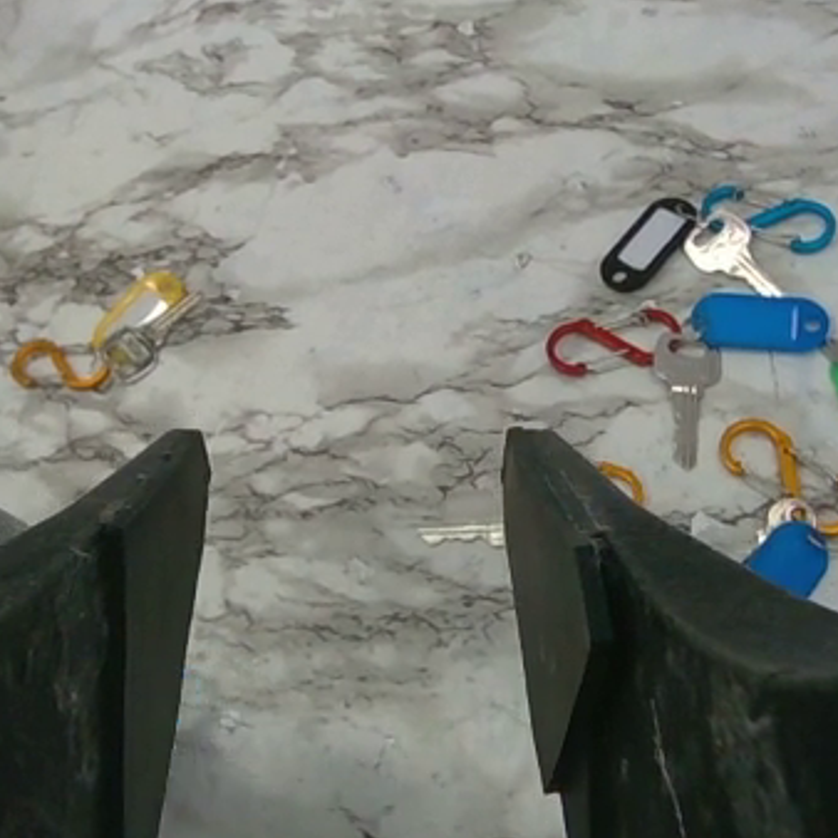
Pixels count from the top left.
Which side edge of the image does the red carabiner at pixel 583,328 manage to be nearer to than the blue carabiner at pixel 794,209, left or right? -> left
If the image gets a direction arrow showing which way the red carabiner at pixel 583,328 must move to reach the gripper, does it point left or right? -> left
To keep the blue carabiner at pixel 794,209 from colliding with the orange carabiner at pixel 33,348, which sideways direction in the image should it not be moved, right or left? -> left
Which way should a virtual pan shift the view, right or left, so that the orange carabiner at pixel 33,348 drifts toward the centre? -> left
